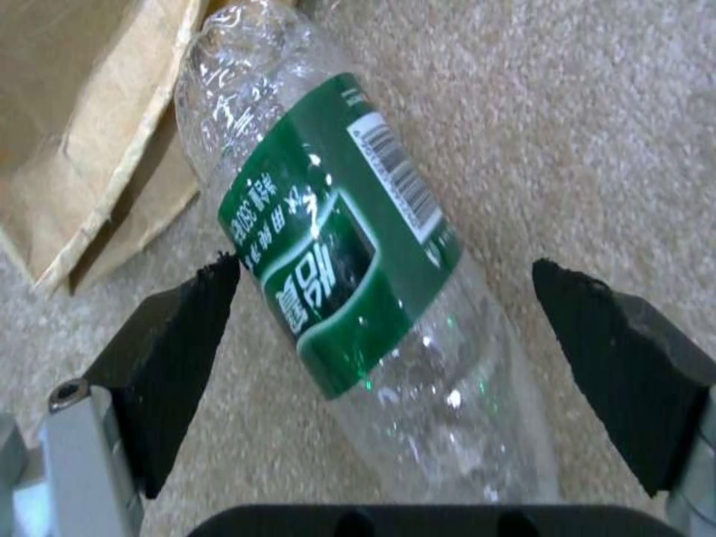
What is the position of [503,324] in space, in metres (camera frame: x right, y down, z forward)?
(0.046, 0.013, 0.115)

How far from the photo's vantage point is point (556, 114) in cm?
15.4

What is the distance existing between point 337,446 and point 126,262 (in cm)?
11.7

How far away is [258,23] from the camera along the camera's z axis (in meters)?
0.105

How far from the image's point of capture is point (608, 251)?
0.149m

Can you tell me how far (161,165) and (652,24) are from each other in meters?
0.210

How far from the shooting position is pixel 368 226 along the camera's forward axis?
0.097 m

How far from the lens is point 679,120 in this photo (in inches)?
5.87

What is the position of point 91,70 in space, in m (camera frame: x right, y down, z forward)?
(-0.094, -0.053, 0.127)

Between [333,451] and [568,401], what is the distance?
99 millimetres

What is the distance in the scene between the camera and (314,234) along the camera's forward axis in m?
0.098

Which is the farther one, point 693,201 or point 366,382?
point 693,201

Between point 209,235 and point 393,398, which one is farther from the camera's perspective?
point 209,235

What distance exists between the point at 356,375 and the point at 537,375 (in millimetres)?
88

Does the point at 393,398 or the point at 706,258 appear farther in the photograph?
the point at 706,258

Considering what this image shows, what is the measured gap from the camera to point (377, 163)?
0.334ft

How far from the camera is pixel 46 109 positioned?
0.405 ft
